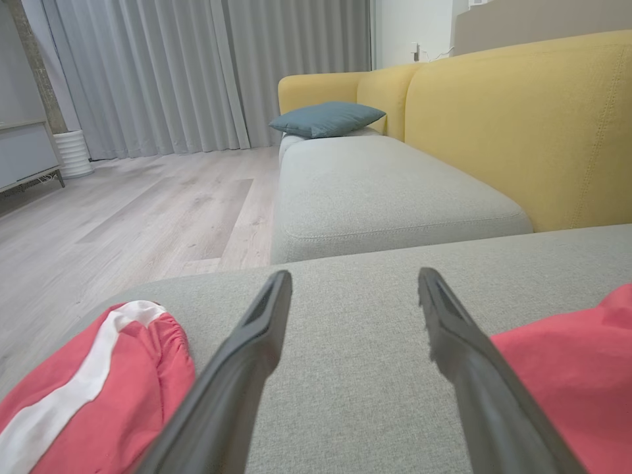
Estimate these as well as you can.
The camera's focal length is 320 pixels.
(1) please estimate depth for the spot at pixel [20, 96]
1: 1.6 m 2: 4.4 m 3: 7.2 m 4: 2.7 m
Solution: 4
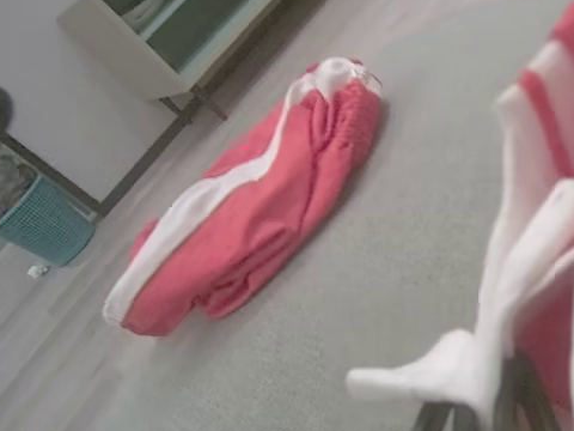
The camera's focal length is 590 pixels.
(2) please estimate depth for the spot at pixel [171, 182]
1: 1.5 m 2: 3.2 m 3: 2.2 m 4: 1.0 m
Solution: 3
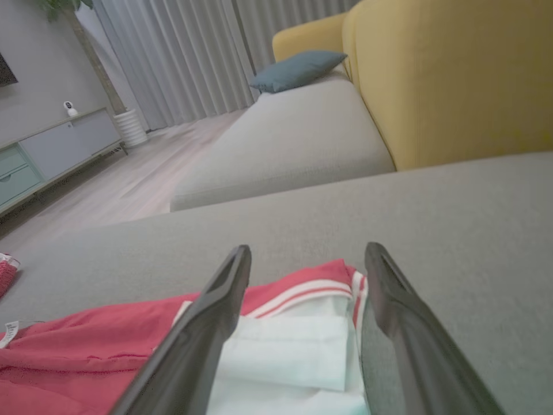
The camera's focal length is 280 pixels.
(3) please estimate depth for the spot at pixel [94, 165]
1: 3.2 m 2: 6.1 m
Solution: 1
